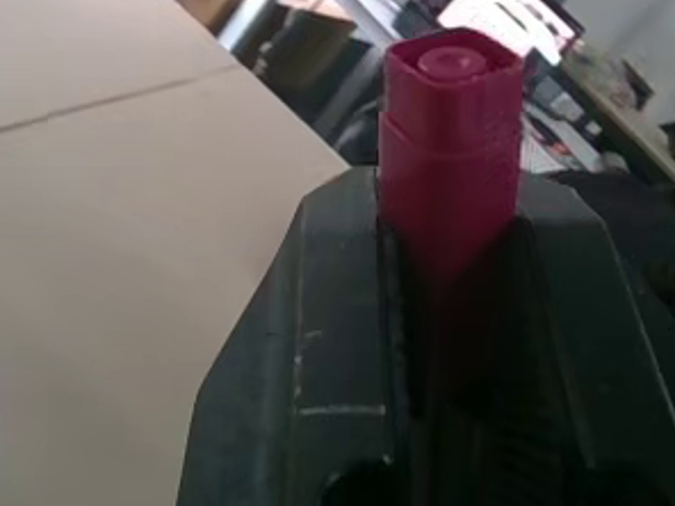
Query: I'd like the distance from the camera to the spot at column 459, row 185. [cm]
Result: Roughly 7.6 centimeters from the viewpoint.
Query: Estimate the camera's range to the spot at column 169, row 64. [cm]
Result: Somewhere near 61.3 centimeters.
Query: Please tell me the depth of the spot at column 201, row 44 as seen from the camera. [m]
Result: Estimated at 0.689 meters.
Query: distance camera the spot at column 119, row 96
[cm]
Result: 52.4 centimeters or so.
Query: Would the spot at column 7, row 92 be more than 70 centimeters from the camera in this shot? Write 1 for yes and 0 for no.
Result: 0
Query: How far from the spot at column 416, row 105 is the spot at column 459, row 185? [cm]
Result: I'd say 0.8 centimeters.
